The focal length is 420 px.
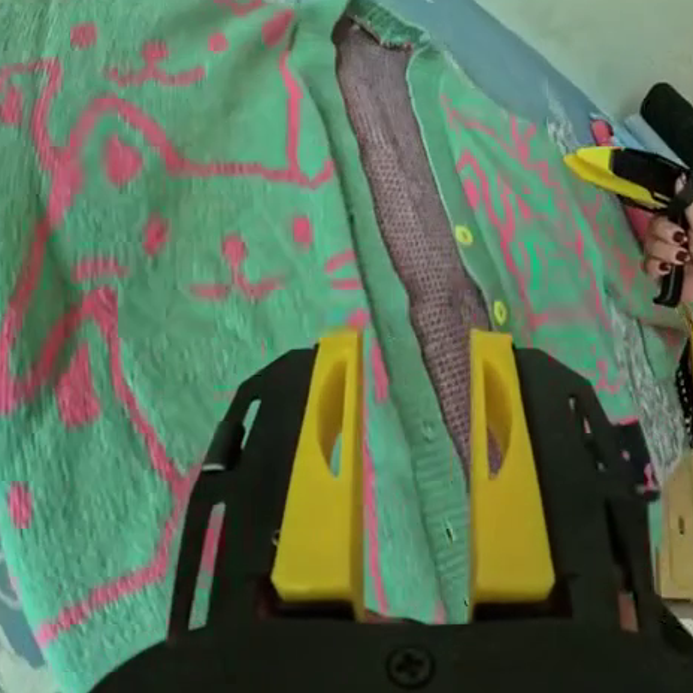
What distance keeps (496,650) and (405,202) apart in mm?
373

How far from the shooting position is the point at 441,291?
0.37m

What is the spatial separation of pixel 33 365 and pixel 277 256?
0.17 meters

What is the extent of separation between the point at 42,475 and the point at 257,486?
0.15 m

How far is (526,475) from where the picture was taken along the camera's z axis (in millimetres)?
75

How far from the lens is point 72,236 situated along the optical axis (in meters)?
0.20

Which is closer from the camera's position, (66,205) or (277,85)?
(66,205)

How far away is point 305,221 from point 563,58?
1.06m

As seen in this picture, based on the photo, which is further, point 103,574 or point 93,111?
point 93,111

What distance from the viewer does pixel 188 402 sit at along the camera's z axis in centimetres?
22.1

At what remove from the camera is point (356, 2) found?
14.76 inches

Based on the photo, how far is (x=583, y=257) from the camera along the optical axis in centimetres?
50.9

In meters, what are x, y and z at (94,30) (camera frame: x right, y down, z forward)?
(-0.193, -0.226, 0.226)

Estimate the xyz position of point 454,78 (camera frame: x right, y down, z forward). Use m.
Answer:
(0.131, -0.351, 0.470)

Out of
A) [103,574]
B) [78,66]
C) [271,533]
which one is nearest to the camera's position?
[271,533]

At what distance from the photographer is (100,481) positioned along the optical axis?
0.576 ft

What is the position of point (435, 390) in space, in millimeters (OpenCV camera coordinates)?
(72, 36, 333)

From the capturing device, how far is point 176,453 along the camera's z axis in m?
0.21

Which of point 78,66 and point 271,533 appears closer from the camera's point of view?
point 271,533

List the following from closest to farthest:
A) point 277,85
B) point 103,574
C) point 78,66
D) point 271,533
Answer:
point 271,533 → point 103,574 → point 78,66 → point 277,85

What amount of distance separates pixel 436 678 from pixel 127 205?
262 millimetres

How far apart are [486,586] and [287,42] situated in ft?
1.45

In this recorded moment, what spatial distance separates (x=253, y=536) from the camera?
0.07 meters
